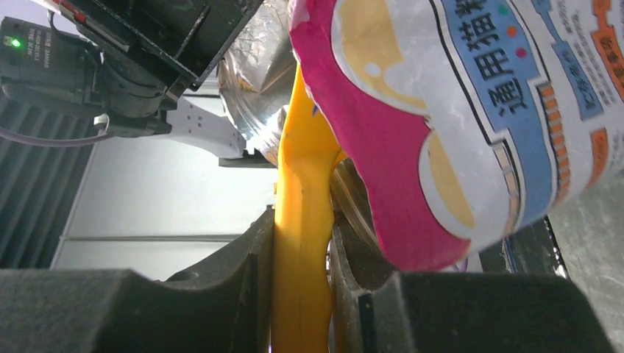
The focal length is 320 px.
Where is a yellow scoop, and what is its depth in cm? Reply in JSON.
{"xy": [308, 154], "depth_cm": 12.6}
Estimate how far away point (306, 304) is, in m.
0.104
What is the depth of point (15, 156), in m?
2.302
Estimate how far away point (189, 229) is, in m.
2.676
